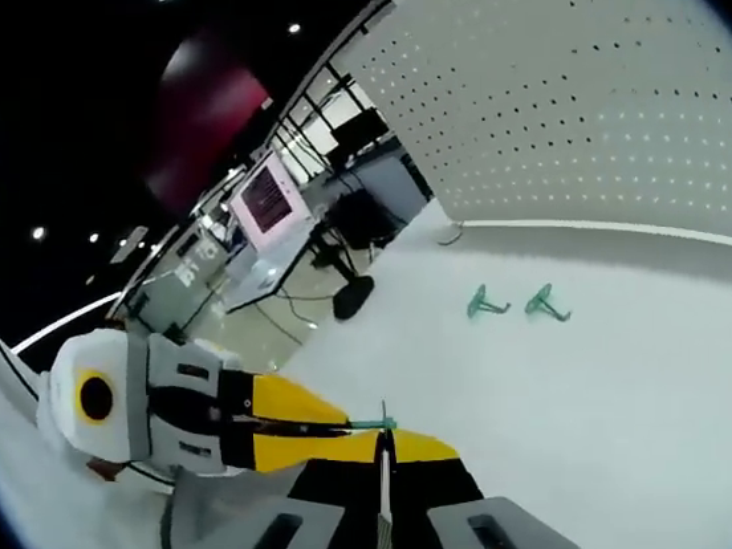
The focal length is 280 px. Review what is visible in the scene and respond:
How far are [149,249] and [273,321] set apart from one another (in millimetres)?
4110

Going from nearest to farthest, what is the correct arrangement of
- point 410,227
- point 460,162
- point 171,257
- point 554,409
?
1. point 554,409
2. point 460,162
3. point 410,227
4. point 171,257

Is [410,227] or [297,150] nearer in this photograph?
[410,227]

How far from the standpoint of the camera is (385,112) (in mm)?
409

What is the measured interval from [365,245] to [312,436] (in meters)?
2.83

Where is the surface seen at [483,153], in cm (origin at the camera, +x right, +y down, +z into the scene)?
(16.2, -17.7, 34.8)

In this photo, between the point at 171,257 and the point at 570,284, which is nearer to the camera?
the point at 570,284

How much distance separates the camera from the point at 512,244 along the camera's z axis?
37.3 centimetres

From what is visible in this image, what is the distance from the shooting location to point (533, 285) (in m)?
0.29

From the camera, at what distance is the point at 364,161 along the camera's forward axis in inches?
95.51

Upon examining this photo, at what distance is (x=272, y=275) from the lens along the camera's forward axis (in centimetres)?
66.5

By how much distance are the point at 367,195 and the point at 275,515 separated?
2619mm

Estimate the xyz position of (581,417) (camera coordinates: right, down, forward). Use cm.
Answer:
(17.4, 11.2, 15.5)

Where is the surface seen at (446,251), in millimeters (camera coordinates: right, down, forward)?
(137, -41, 470)

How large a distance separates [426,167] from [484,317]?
27.8cm

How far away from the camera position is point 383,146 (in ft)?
8.11

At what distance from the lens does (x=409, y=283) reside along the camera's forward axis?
46.8 cm

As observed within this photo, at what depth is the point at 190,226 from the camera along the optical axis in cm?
502.1

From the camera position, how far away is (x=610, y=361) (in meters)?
0.17

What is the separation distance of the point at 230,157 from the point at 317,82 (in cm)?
471.6

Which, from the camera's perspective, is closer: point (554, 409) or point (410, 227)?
point (554, 409)

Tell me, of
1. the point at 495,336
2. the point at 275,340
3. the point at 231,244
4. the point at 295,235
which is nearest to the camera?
the point at 495,336

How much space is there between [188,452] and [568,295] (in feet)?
1.19
